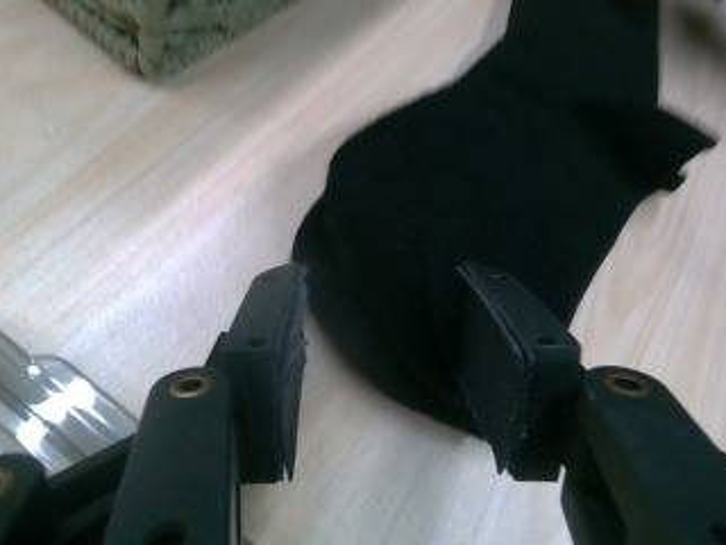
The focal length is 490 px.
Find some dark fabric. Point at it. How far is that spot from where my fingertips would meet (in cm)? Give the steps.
Where the fingertips would meet: pixel (376, 305), depth ≈ 11.4 cm
Dark fabric: pixel (502, 175), depth ≈ 16.8 cm
Ahead = object depth − fingertip depth = 16.8 − 11.4 = 5.4 cm
Right of the fingertips ≈ 4.8 cm
Down from the fingertips ≈ -4.0 cm
Distance = √(ahead² + right² + down²) = √(5.4² + 4.8² + (-4.0)²) = 8.3 cm
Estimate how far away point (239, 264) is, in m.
0.127
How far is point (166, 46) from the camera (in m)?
0.132
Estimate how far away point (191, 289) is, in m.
0.120
